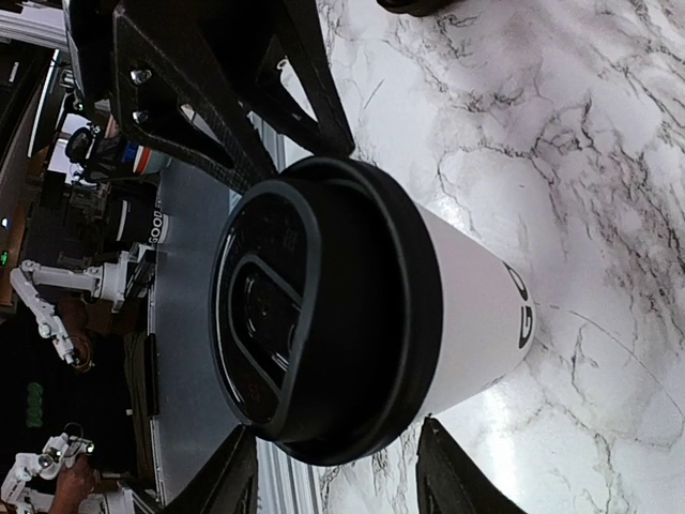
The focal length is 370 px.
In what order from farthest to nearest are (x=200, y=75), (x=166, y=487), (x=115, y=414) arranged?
(x=115, y=414), (x=166, y=487), (x=200, y=75)

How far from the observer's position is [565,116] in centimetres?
15.3

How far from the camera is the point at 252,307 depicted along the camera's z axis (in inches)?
4.24

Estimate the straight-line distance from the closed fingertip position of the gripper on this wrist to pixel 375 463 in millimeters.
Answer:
142

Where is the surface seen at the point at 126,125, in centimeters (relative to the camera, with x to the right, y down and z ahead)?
(-8.3, -5.2, 12.6)

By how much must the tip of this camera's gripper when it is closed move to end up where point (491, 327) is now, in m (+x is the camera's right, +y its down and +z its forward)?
(0.047, -0.030, 0.011)

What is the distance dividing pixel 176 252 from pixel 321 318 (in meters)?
0.606

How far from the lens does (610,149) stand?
0.439ft

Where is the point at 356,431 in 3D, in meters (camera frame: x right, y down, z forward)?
(0.005, 0.040, 0.077)

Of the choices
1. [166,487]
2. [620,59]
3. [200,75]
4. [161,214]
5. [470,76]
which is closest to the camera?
[200,75]

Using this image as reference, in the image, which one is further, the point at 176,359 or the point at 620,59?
the point at 176,359

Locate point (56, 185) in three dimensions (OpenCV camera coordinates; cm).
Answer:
(-262.0, -64.8, 276.5)

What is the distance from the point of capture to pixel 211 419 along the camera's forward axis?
40.4cm

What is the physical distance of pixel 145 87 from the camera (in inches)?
4.44

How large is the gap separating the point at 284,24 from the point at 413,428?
0.211 metres

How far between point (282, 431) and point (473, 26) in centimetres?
25.4

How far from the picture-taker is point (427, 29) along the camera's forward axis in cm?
23.5

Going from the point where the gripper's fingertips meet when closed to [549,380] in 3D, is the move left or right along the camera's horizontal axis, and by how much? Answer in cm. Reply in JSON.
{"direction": "right", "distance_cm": 9.7}

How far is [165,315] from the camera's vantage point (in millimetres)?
615

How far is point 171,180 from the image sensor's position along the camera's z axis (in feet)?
2.425

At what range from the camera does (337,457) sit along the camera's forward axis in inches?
3.12

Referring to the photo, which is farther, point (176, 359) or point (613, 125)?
point (176, 359)

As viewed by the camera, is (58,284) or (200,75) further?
(58,284)

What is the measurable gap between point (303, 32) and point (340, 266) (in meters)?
0.096

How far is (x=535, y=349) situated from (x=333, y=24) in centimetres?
36.0

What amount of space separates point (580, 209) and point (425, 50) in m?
0.163

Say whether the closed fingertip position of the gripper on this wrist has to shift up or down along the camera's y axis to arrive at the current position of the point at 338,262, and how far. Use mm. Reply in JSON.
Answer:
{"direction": "up", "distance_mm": 50}
